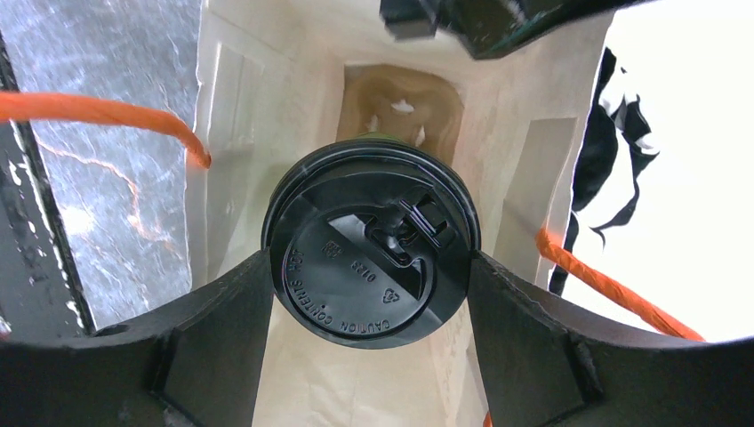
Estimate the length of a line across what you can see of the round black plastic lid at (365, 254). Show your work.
Actual size: about 8.3 cm
Edges: (341, 344), (397, 142)
Size in pixels = sqrt((397 - 341)^2 + (344 - 142)^2) = 210 px
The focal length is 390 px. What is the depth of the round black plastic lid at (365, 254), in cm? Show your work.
Depth = focal length * actual size / size in pixels = 390 * 8.3 / 210 = 15.4 cm
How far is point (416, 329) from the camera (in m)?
0.152
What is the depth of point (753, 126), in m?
0.497
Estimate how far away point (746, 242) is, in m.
0.526
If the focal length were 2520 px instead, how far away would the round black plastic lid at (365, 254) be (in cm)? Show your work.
Depth = focal length * actual size / size in pixels = 2520 * 8.3 / 210 = 99.6 cm
